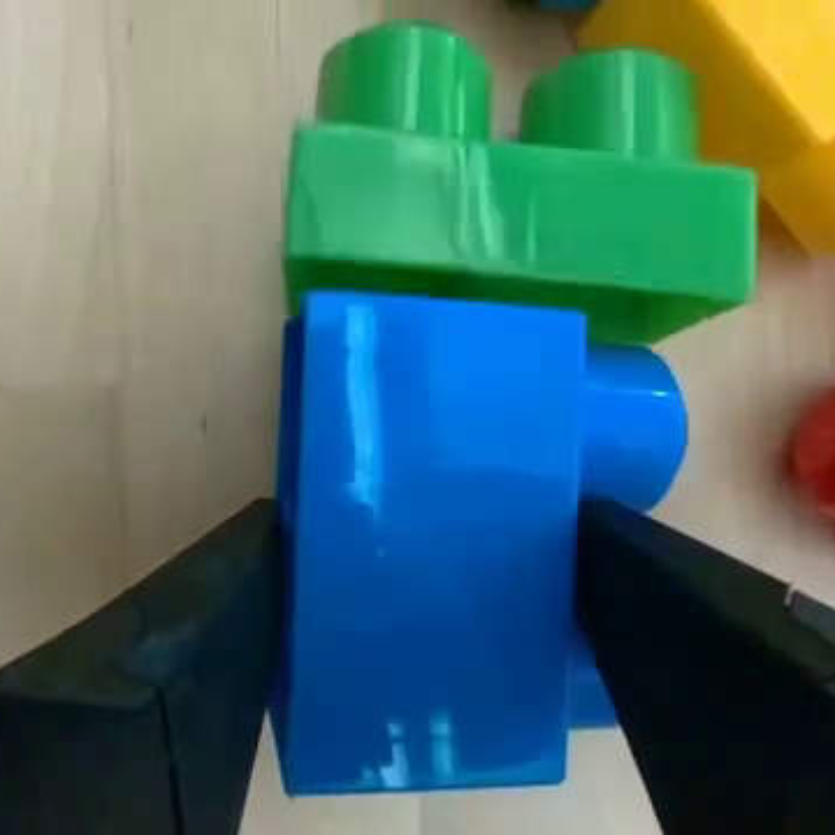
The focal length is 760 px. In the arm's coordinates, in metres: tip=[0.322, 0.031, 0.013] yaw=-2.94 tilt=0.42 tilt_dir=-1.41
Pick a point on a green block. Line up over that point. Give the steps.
Green block: pixel (578, 219)
Spot straight below the gripper: (425, 545)
Offset right in the image ≈ 0.018 m
Offset up in the image ≈ 0.042 m
Image right, in the arm's axes = (cos(yaw), sin(yaw)) = (cos(-2.94), sin(-2.94)) = (-0.980, -0.200)
Image up, in the arm's axes = (-sin(yaw), cos(yaw)) = (0.200, -0.980)
Move = offset right × image right + offset up × image up = 0.018 × (-0.980, -0.200) + 0.042 × (0.200, -0.980) = (-0.009, -0.045) m
Goal = tip + move = (0.322, 0.031) + (-0.009, -0.045) = (0.313, -0.014) m
Distance to move = √((-0.009)² + (-0.045)²) = 0.046 m
Lined up already (within 0.02 m)? 0.046 ≥ 0.02, so no
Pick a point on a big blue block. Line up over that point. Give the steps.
Big blue block: pixel (460, 416)
Spot straight below the gripper: (425, 545)
Offset right in the image ≈ 0.001 m
Offset up in the image ≈ 0.017 m
Image right, in the arm's axes = (cos(yaw), sin(yaw)) = (cos(-2.94), sin(-2.94)) = (-0.980, -0.200)
Image up, in the arm's axes = (-sin(yaw), cos(yaw)) = (0.200, -0.980)
Move = offset right × image right + offset up × image up = 0.001 × (-0.980, -0.200) + 0.017 × (0.200, -0.980) = (0.002, -0.017) m
Goal = tip + move = (0.322, 0.031) + (0.002, -0.017) = (0.324, 0.014) m
Distance to move = √(0.002² + (-0.017)²) = 0.017 m
Lined up already (within 0.02 m)? 0.017 < 0.02, so yes
